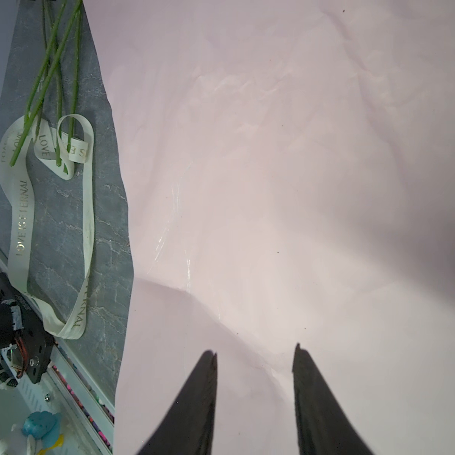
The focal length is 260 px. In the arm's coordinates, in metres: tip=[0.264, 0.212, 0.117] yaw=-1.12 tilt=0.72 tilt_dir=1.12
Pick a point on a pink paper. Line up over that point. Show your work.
Pink paper: at (319, 157)
Where the gripper would land: (318, 303)
Error right in the picture ≈ 0.005 m
Error up in the picture ≈ 0.099 m
Picture right, in the arm's axes = (cos(yaw), sin(yaw)) = (cos(-1.12), sin(-1.12)) = (0.436, -0.900)
Picture up, in the arm's axes = (-sin(yaw), cos(yaw)) = (0.900, 0.436)
Move = error right · picture right + error up · picture up = 0.005 · (0.436, -0.900) + 0.099 · (0.900, 0.436) = (0.091, 0.039) m
New position = tip + move = (0.264, 0.212) + (0.091, 0.039) = (0.355, 0.251) m
Distance to move = √(0.091² + 0.039²) = 0.099 m
Lined up before the move (within 0.02 m)? 0.099 ≥ 0.02, so no
